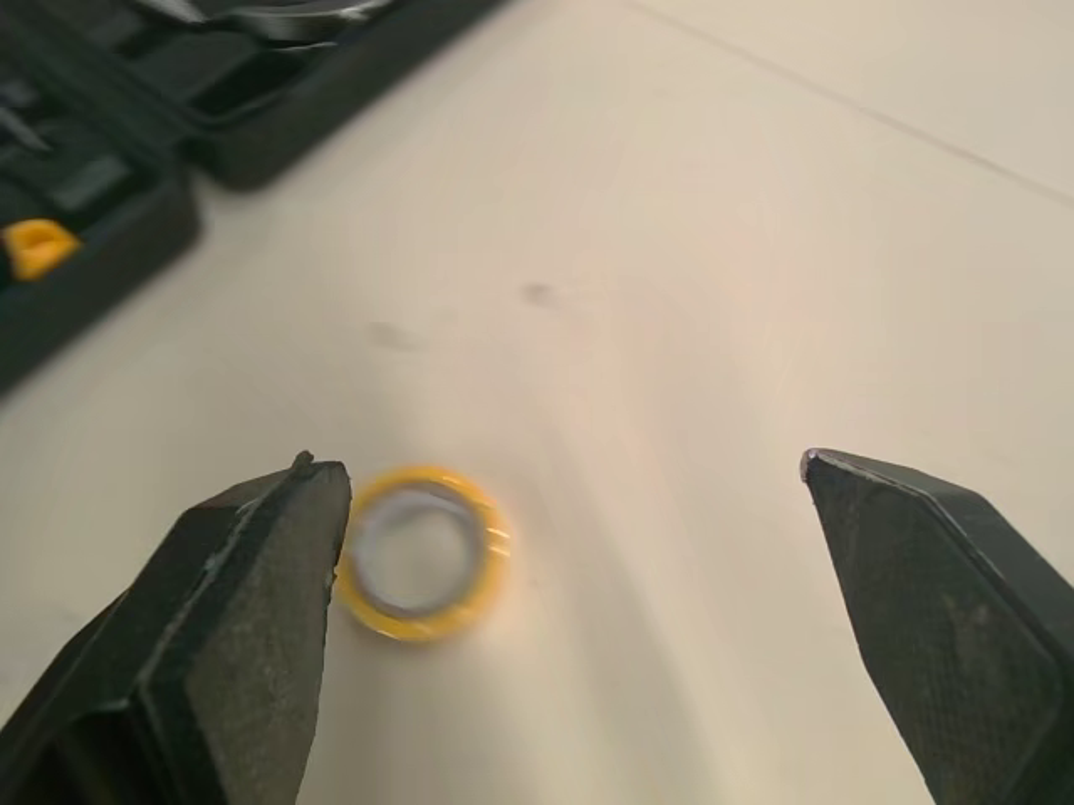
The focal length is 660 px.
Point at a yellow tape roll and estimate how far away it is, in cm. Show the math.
Location: (433, 624)
Opposite edges: (403, 639), (446, 470)
Size in the image = √((446 − 403)² + (639 − 470)²) = 174 px
Real size ≈ 4.3 cm
Distance from the camera = focal length × real size / size in the image = 660 × 4.3 / 174 = 16.3 cm
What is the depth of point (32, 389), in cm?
20.3
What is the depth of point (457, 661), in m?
0.160
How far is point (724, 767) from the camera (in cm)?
13.9
